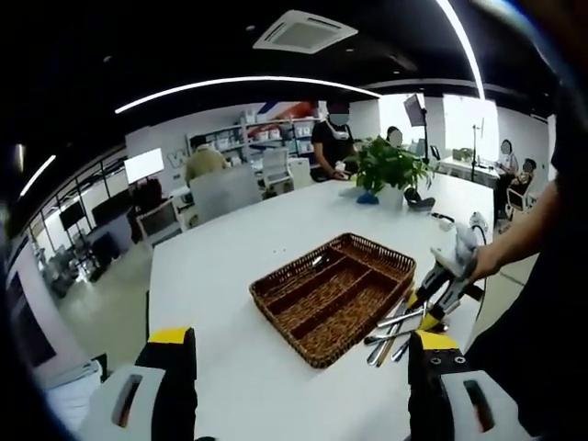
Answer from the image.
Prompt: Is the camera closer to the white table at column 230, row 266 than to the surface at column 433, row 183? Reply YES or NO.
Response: YES

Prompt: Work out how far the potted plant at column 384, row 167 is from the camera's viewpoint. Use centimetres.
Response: Estimated at 73.5 cm.

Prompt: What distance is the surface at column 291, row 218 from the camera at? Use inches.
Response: 35.6 in.

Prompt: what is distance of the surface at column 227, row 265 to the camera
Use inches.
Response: 24.7 in.

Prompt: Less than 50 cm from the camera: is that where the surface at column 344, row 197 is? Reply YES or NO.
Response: NO

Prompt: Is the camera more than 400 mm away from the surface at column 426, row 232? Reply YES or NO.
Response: YES

